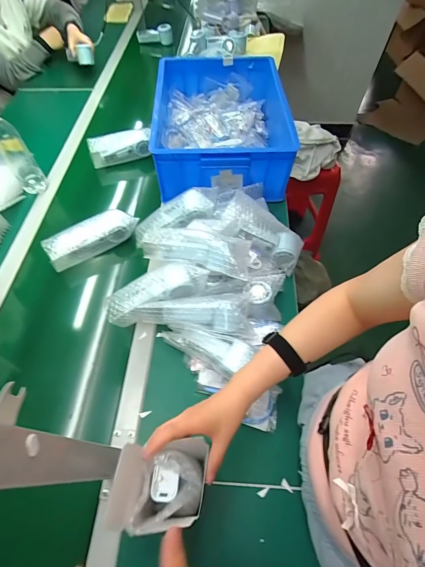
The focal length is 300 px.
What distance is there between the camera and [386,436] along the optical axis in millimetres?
224

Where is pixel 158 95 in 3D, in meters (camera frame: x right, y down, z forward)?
(-0.146, -0.511, 0.809)

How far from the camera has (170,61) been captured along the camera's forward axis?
88.6 cm

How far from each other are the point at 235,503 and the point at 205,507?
4.7 cm

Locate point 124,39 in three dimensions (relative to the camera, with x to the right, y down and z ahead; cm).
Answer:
(-36.5, -100.7, 122.9)

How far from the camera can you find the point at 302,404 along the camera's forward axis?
49.0 centimetres

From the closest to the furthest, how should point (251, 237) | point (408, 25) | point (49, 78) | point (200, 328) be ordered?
point (200, 328)
point (251, 237)
point (49, 78)
point (408, 25)

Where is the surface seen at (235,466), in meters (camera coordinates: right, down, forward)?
(0.037, 0.301, 0.489)

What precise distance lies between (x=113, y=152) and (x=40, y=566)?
1167mm

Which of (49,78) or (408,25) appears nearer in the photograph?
(49,78)

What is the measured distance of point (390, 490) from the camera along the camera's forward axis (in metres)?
0.212

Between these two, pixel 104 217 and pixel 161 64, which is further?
pixel 161 64

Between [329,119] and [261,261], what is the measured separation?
6.790ft

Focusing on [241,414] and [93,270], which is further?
[93,270]

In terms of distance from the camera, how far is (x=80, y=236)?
2.244 feet

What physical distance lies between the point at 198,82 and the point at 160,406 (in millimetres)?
927

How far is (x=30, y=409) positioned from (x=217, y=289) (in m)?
0.522

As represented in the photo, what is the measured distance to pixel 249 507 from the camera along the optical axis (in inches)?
18.12

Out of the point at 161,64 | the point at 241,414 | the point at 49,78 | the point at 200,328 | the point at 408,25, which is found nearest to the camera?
the point at 241,414

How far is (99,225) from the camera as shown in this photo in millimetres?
696

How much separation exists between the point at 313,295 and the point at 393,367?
1152 millimetres

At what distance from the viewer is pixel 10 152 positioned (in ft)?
2.496

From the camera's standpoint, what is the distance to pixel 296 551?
17.18 inches
